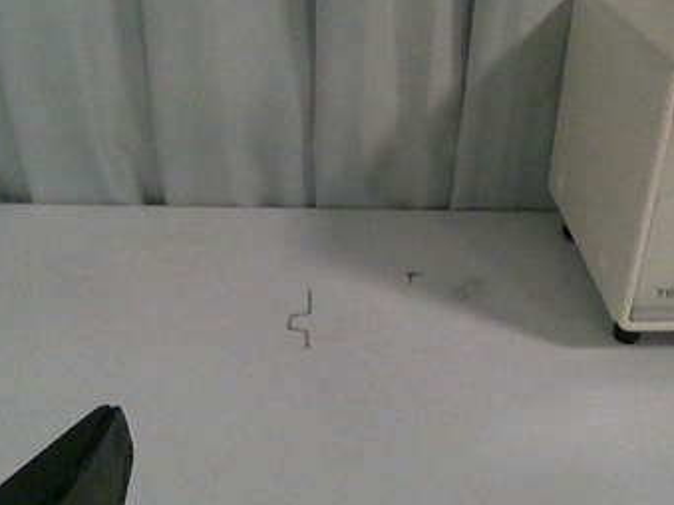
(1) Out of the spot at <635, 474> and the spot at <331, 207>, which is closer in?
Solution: The spot at <635, 474>.
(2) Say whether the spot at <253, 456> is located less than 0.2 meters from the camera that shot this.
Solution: No.
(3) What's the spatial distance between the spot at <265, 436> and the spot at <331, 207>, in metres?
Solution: 0.258 meters.
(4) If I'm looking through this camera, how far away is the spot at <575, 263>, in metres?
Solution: 0.611 meters.
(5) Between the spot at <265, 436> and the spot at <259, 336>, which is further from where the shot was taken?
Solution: The spot at <259, 336>.
